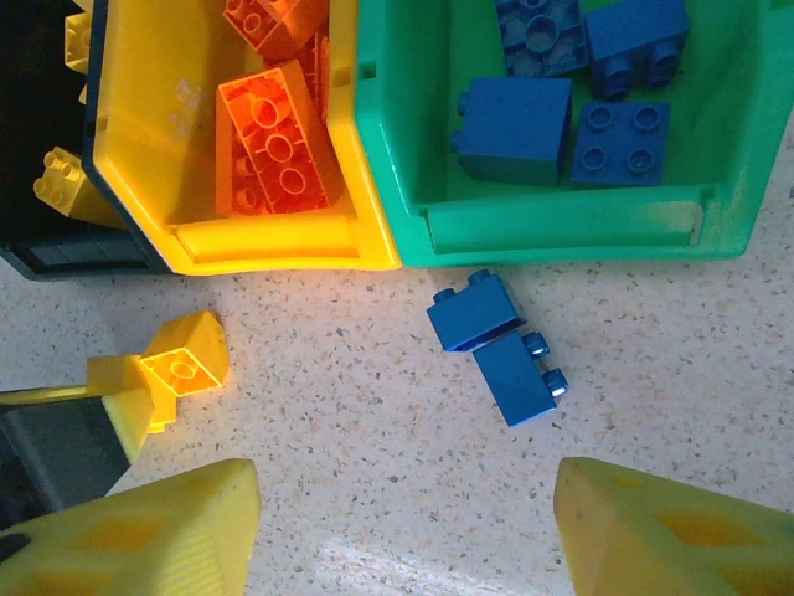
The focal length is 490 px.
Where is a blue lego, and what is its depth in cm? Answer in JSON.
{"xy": [511, 139], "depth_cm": 18.3}
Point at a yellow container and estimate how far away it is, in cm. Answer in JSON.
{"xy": [169, 52], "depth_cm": 22.5}
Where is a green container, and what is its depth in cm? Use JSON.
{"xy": [423, 50], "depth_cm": 19.2}
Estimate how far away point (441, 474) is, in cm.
21.7
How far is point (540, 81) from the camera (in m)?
0.181
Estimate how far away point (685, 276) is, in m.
0.189
